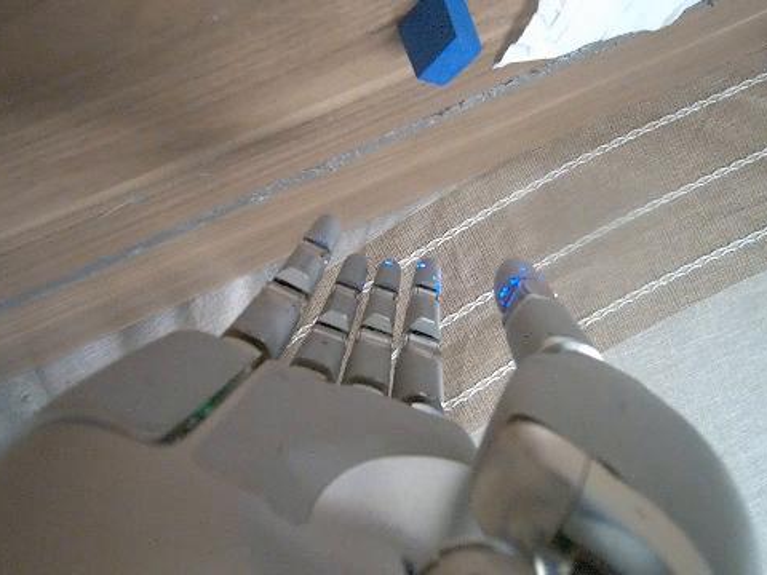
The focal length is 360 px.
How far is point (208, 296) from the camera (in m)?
0.529
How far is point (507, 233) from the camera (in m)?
0.549
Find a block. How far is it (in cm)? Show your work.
Position in the image: (438, 39)
Opposite edges: (407, 52), (475, 26)
Apparent size = √((475 - 407)² + (52 - 26)²) = 73 px
Actual size ≈ 3.3 cm
Depth = focal length × actual size / apparent size = 360 × 3.3 / 73 = 16.3 cm
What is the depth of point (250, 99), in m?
0.177
